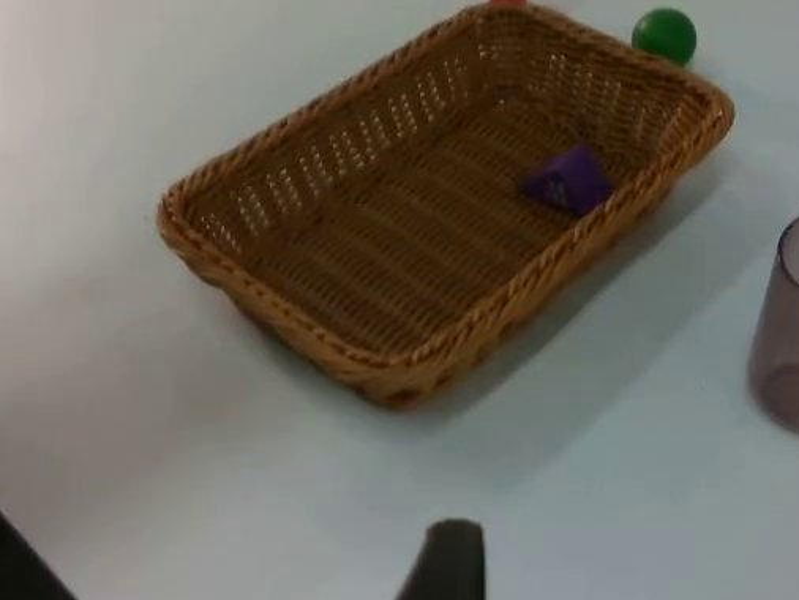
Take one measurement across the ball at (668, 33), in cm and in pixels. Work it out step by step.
Real size ~ 4.2 cm
Opposite edges: (638, 21), (695, 44)
Apparent size = sqrt((695 - 638)**2 + (44 - 21)**2) = 61 px
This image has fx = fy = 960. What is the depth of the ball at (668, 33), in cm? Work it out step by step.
Distance = focal length * real size / apparent size = 960 * 4.2 / 61 = 66.1 cm
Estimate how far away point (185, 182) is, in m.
0.521
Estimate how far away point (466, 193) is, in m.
0.593
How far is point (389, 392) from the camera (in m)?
0.448
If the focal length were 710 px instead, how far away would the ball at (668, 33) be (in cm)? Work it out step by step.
Distance = focal length * real size / apparent size = 710 * 4.2 / 61 = 48.9 cm
